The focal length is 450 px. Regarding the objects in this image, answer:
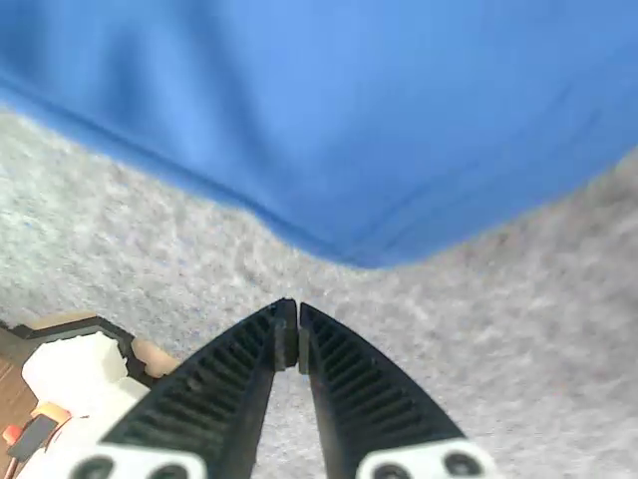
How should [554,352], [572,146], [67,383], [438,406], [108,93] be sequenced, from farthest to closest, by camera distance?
[67,383]
[554,352]
[108,93]
[572,146]
[438,406]

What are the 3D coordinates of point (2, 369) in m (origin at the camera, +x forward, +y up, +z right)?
(0.252, -0.073, -0.184)

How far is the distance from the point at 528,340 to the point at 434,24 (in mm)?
108

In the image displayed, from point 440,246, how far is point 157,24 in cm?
10.0

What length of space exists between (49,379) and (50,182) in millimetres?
115

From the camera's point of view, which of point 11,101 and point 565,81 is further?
point 11,101

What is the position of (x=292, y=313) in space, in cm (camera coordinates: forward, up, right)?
(12.7, -2.1, -1.0)

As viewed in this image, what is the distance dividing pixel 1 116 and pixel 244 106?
8.6 centimetres

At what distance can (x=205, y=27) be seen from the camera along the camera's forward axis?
11.3cm

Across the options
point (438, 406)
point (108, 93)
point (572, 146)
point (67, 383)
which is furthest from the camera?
point (67, 383)

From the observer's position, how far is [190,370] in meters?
0.098

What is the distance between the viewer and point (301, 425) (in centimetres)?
22.5

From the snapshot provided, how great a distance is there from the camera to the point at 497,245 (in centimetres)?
13.4

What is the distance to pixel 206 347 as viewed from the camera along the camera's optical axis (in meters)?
0.105

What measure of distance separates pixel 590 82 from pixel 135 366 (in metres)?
0.226

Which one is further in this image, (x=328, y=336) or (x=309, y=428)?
(x=309, y=428)

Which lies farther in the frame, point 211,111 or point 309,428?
point 309,428

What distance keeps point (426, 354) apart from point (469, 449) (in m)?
0.096

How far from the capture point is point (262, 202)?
143 millimetres

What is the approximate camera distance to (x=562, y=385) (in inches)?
6.46

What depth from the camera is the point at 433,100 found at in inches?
4.38

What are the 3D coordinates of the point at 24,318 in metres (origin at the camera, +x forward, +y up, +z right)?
(0.222, -0.039, -0.150)

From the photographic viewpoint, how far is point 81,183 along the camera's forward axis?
0.512ft
